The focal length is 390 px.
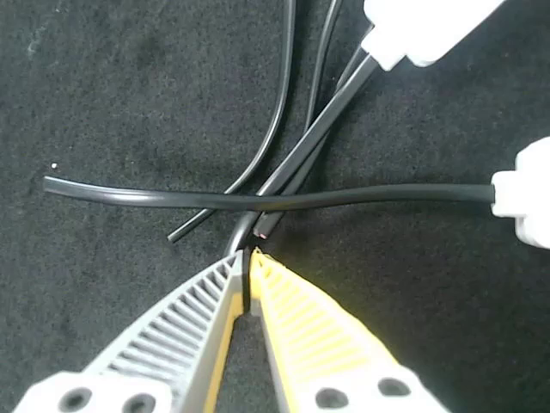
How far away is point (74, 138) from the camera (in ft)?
0.519

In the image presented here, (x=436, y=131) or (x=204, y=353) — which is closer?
(x=204, y=353)

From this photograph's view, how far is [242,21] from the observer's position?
13.9cm

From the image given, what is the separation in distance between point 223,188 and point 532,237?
3.74 inches

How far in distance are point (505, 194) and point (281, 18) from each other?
90 millimetres

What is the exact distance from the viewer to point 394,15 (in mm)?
101

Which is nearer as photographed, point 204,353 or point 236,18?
point 204,353

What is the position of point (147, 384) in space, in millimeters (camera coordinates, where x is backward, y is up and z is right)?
(-72, -33, -22)

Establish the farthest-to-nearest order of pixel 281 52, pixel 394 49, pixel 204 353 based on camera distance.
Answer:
pixel 281 52
pixel 394 49
pixel 204 353

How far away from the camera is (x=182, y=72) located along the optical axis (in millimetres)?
145

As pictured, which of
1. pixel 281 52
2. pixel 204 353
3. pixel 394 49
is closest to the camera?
pixel 204 353

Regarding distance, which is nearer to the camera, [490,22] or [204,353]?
[204,353]

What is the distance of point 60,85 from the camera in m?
0.160

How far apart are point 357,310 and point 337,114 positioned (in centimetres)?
6.4

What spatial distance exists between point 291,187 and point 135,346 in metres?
0.069

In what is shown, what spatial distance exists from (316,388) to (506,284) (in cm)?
7.7

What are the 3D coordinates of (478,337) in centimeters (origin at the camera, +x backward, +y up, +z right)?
(-12.0, -4.1, 6.5)

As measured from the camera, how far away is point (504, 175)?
0.351ft

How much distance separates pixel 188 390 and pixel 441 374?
0.283ft

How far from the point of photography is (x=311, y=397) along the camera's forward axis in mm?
72

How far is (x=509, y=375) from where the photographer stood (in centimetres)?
11.7

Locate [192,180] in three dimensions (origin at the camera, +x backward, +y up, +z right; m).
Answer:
(-0.145, 0.008, -0.027)

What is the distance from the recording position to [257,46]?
0.138 metres
